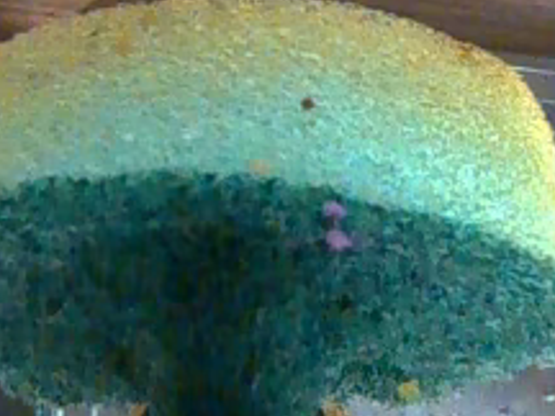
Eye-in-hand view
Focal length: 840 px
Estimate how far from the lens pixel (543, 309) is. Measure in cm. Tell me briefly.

The depth at pixel (543, 309) is 7.8 cm.

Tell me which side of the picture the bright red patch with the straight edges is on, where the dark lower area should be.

The dark lower area isn't bright red with straight edges; it is dark green with a curved upper edge.

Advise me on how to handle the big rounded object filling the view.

Approach it slowly and grip it gently, since its material and firmness aren't clear from this blurry view.

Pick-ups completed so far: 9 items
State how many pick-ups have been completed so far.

9 items have been picked up so far.

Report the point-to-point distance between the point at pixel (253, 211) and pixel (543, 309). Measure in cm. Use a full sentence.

distance from the point at pixel (253, 211) to pixel (543, 309) is roughly 2.9 cm

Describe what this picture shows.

A blurry close-up shows a large, rounded, rough-textured object that is yellowish at the top, pale green in the middle and dark green below, with a few small specks on it and a brown surface behind.

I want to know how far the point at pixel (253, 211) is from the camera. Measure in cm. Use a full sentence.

The point at pixel (253, 211) is at a depth of 6.7 cm.

